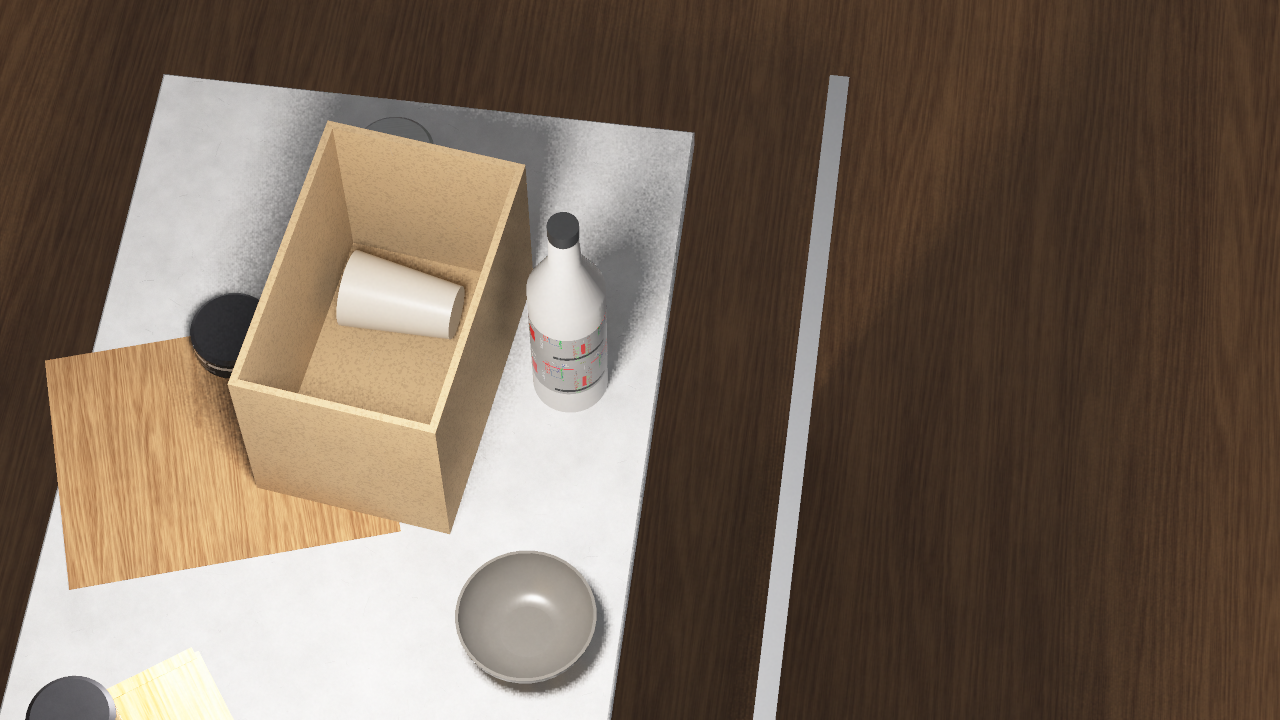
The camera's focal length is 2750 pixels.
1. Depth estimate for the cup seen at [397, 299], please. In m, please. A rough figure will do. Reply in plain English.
The camera sees the cup seen at [397, 299] at a depth of 2.8 m.
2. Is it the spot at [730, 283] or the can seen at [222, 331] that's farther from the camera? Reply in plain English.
Of the spot at [730, 283] and the can seen at [222, 331], the one sitting further away is the spot at [730, 283].
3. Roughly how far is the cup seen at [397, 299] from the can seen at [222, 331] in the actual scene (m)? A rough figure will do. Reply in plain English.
The distance separating the cup seen at [397, 299] and the can seen at [222, 331] is roughly 0.2 m.
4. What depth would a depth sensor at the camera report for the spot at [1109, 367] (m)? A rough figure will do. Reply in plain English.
The spot at [1109, 367] appears at a camera distance of 3.6 m.
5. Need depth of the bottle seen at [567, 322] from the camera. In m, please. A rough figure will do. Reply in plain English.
The bottle seen at [567, 322] sits 2.6 m from the camera.
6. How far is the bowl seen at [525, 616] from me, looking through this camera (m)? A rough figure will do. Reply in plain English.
From the viewpoint of this photo, the bowl seen at [525, 616] is 2.7 m away.
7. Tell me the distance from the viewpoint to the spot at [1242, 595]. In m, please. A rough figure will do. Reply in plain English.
The range from the camera to the spot at [1242, 595] is 3.4 m.
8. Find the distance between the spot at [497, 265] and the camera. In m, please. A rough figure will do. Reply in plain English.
The distance from the camera to the spot at [497, 265] is 2.6 m.
